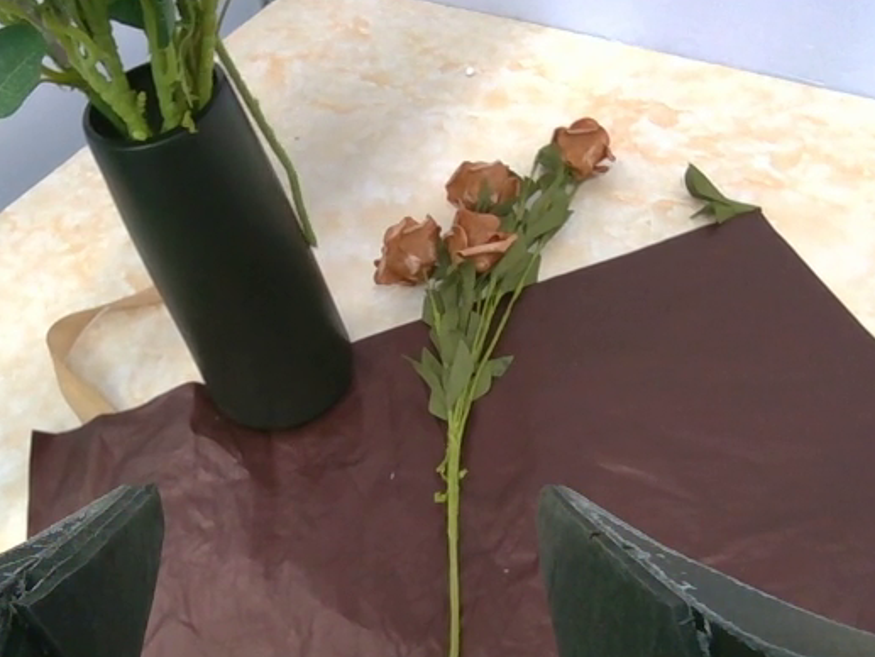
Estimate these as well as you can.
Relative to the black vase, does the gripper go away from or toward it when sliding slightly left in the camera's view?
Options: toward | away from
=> toward
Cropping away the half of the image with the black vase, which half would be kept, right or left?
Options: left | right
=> right
